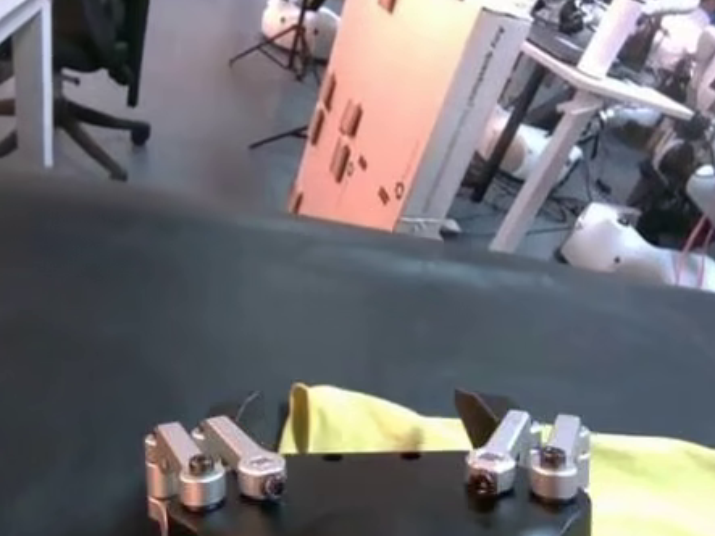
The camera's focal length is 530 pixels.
* **the spot at pixel (x=223, y=209) depth:** 0.33 meters
* **distance camera to the spot at pixel (x=225, y=37):** 3.22 meters
* **the spot at pixel (x=460, y=373) behind the spot at pixel (x=102, y=530) (depth):** 0.12 meters
* **the spot at pixel (x=194, y=37) range from camera:** 3.04 meters
* **the spot at pixel (x=618, y=234) depth from viewpoint:** 2.00 meters
* **camera depth of the spot at pixel (x=128, y=115):** 2.06 meters
